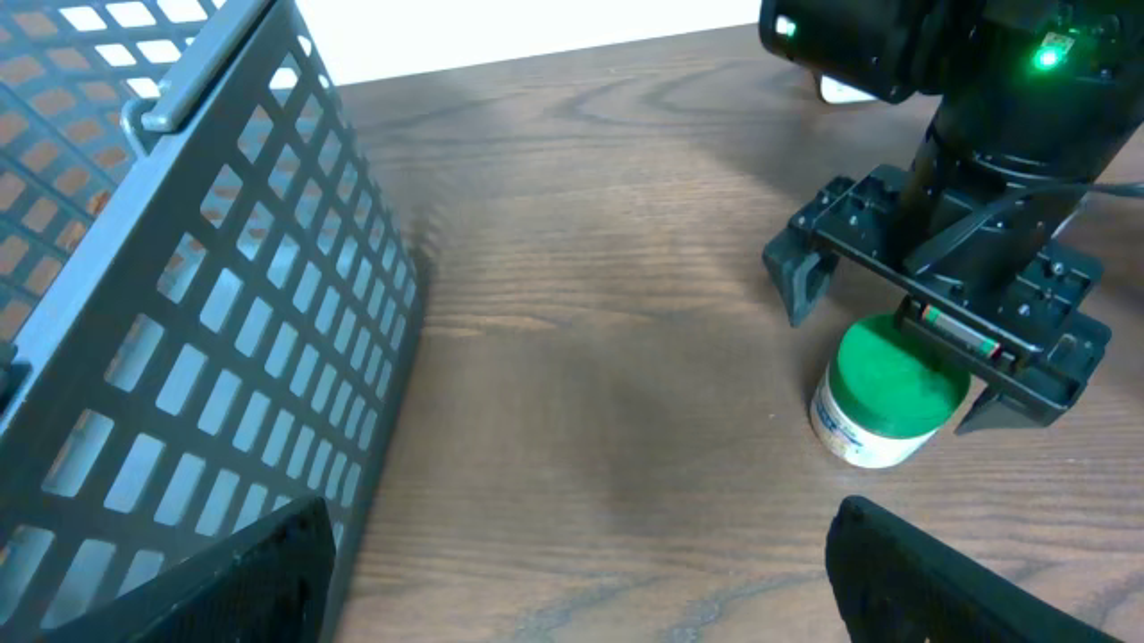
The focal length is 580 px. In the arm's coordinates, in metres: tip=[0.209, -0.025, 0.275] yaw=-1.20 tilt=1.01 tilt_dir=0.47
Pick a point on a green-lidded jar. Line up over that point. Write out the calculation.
Green-lidded jar: at (891, 392)
Where the gripper would land: (644, 634)
Offset right in the picture ≈ 0.135 m
Offset up in the picture ≈ 0.105 m
Picture right, in the arm's axes = (cos(yaw), sin(yaw)) = (cos(-1.20), sin(-1.20)) = (0.362, -0.932)
Picture up, in the arm's axes = (-sin(yaw), cos(yaw)) = (0.932, 0.362)
Move = offset right · picture right + offset up · picture up = 0.135 · (0.362, -0.932) + 0.105 · (0.932, 0.362) = (0.147, -0.088) m
Goal = tip + move = (0.209, -0.025) + (0.147, -0.088) = (0.356, -0.113) m
Distance to move = √(0.147² + (-0.088)²) = 0.171 m
Already lined up (within 0.02 m)? 0.171 ≥ 0.02, so no
